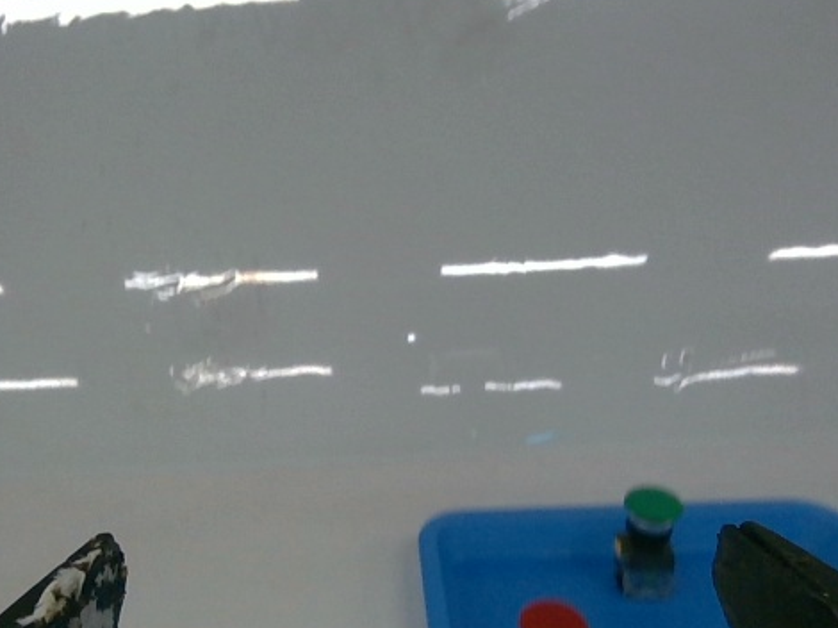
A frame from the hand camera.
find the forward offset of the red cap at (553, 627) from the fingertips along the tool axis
about 19.5 centimetres
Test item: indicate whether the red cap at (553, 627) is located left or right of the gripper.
right
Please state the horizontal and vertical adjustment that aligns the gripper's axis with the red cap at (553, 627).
right by 9.7 centimetres and down by 24.3 centimetres
